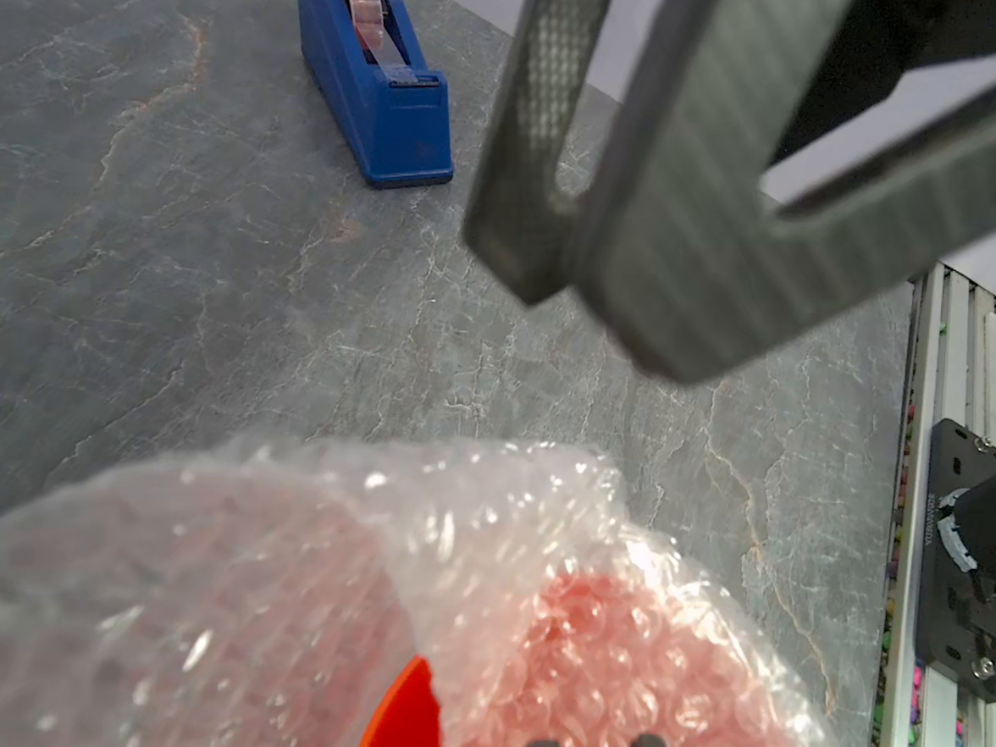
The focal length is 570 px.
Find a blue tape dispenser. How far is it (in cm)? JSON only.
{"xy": [358, 41], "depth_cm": 38.4}
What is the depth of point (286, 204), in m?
0.362
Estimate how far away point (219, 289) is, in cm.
31.7
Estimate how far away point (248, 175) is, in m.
0.364
